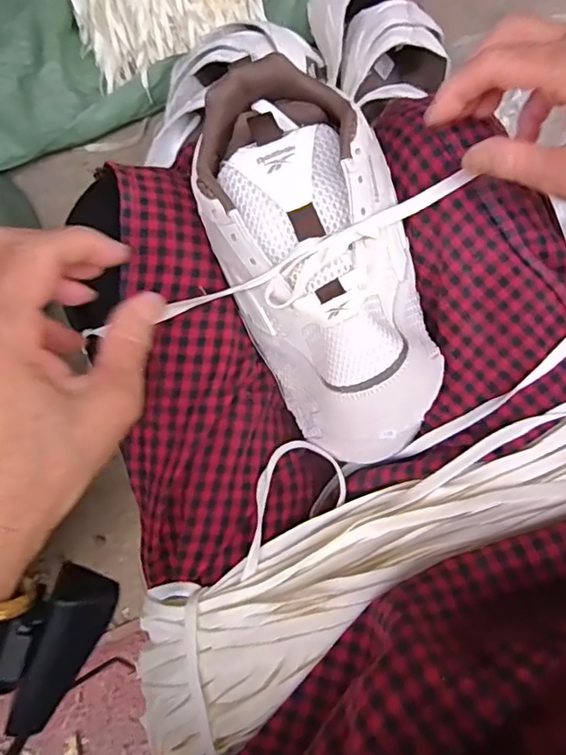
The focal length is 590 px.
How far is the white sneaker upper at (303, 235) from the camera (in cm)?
34.3
